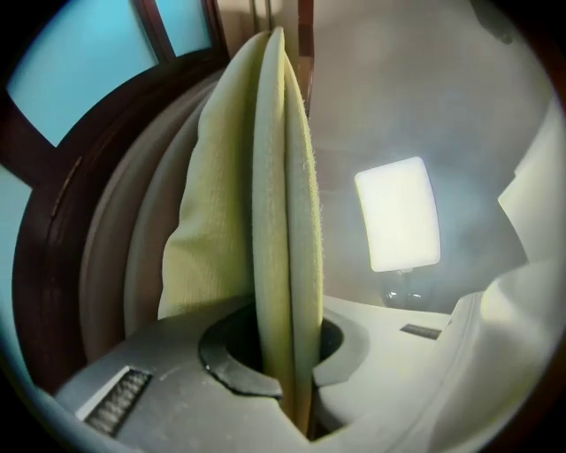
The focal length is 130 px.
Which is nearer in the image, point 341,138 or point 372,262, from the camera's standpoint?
point 372,262

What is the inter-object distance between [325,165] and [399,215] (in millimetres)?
1073

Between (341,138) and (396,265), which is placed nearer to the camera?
(396,265)

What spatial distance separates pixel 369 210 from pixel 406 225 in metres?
0.164

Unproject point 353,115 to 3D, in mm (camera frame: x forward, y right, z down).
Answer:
(1022, 723, -1110)

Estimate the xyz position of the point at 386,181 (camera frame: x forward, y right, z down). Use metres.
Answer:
(0.440, 0.422, -0.175)

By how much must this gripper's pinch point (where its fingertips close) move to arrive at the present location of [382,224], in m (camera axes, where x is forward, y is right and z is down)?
(0.351, 0.396, -0.058)

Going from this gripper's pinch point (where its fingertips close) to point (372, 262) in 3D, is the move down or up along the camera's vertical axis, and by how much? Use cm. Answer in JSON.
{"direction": "down", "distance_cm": 10.2}

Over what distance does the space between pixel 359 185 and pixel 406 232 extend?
0.269m

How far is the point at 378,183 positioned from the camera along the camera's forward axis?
45.9cm

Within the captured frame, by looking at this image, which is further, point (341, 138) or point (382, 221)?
point (341, 138)

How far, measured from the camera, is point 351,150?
1.428m

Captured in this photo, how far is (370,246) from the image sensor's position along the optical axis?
49.0 cm

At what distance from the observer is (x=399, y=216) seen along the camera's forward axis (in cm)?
42.5

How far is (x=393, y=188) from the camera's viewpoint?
1.411 ft

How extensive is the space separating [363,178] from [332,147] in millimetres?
1215

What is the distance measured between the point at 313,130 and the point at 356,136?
0.520 meters

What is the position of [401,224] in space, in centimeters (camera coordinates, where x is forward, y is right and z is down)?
(42.3, 47.1, -0.5)

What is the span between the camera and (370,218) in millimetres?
482

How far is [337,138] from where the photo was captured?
130.2 cm

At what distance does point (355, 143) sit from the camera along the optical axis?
1341mm

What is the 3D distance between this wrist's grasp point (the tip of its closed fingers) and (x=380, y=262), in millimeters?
552

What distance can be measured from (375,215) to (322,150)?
1.228 metres

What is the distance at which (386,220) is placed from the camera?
0.454 metres
